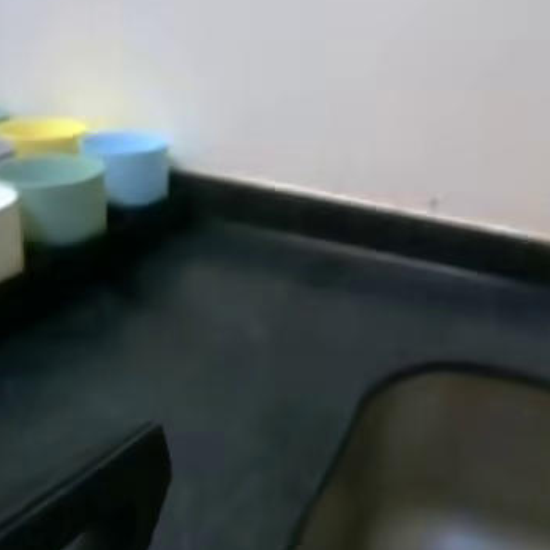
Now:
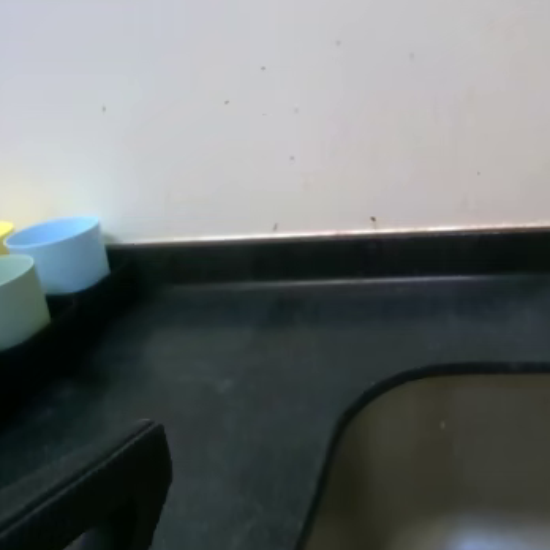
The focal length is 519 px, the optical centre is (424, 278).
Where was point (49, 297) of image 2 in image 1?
[110, 206]
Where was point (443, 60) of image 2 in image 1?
[545, 62]
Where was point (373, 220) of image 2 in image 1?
[433, 203]
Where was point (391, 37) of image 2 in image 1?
[499, 27]
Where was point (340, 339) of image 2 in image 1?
[378, 313]
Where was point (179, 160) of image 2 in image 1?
[259, 101]
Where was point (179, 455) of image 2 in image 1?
[205, 389]
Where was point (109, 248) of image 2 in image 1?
[172, 171]
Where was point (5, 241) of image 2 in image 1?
[79, 140]
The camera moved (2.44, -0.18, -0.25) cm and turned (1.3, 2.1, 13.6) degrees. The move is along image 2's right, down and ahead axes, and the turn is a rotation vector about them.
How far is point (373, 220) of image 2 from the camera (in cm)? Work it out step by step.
Same point in image 1: (433, 203)
Lens distortion: small
Corrected for the turn = (433, 203) rotated by (-1.3, -2.1, -13.6) degrees = (398, 217)
Parallax in x = 398 - 373 = 25 px
Pixels from centre = 398 - 424 = -26 px
Depth = (focal length * move right - pixels from centre * move ahead) / parallax = (519 * 2.44 - (-26) * (-0.25)) / 25 = (1266.36 - 6.5) / 25 = 1259.86 / 25 = 50.4 cm
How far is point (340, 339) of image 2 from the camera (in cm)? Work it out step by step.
Same point in image 1: (378, 313)
Lens distortion: small
Corrected for the turn = (378, 313) rotated by (-1.3, -2.1, -13.6) degrees = (370, 337)
Parallax in x = 370 - 340 = 30 px
Pixels from centre = 370 - 424 = -54 px
Depth = (focal length * move right - pixels from centre * move ahead) / parallax = (519 * 2.44 - (-54) * (-0.25)) / 30 = (1266.36 - 13.5) / 30 = 1252.86 / 30 = 41.8 cm
